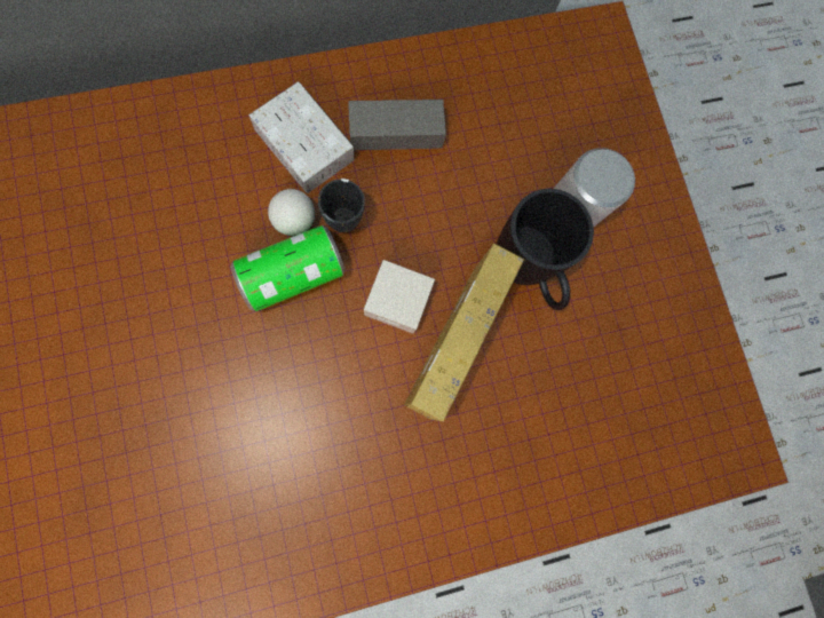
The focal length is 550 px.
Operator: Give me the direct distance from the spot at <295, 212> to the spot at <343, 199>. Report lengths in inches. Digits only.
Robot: 3
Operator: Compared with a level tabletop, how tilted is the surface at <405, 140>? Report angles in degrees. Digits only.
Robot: 88
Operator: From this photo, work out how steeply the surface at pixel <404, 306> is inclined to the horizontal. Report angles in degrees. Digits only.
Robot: 0
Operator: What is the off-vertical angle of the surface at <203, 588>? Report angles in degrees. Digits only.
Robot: 90
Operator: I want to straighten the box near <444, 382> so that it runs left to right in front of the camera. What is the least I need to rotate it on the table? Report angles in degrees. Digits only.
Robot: 62
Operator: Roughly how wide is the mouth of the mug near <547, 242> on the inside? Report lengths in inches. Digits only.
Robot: 3
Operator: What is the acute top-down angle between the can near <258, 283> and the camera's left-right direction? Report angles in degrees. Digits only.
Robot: 24
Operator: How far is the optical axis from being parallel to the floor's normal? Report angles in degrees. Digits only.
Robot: 11
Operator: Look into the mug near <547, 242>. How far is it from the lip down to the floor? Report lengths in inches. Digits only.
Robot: 4
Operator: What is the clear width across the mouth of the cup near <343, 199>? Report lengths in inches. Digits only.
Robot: 2
